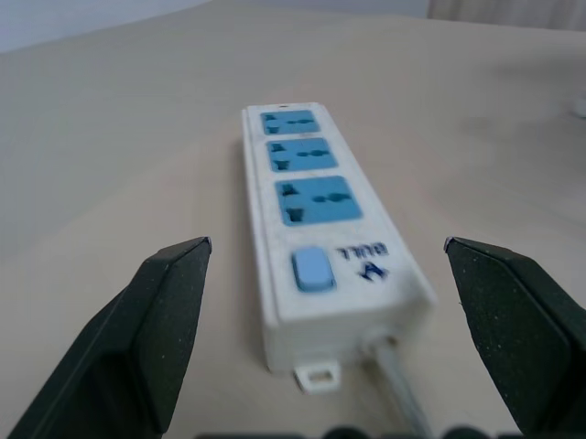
So how far away from us is point (x=553, y=345) in this picture?
Answer:
2.4 inches.
Depth-wise, point (x=157, y=307) or point (x=305, y=151): which comes first?
Answer:
Point (x=157, y=307).
How far does point (x=277, y=275) lie from the point of view of this shot?
Answer:
4.7 inches.
